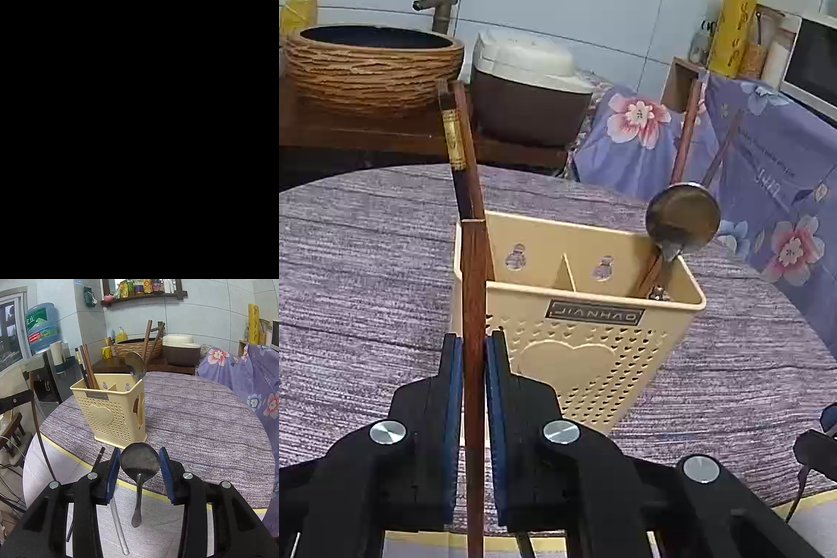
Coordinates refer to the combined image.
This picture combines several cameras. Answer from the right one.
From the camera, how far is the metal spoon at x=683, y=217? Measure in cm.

25.9 cm

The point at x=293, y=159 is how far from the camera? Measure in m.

0.980 m

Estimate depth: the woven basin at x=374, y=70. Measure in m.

0.675 m

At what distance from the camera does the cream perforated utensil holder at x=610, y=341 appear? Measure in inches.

9.9 in

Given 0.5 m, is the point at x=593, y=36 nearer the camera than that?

no

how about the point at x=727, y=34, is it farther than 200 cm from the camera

no

